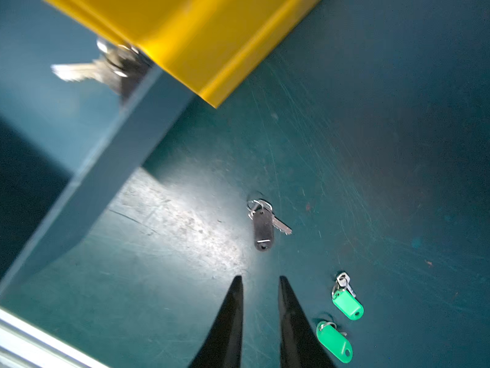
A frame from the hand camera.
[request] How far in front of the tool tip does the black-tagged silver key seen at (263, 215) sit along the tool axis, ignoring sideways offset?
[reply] 13 centimetres
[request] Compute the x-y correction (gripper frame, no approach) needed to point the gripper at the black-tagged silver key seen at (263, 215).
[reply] right by 1 centimetre, down by 5 centimetres
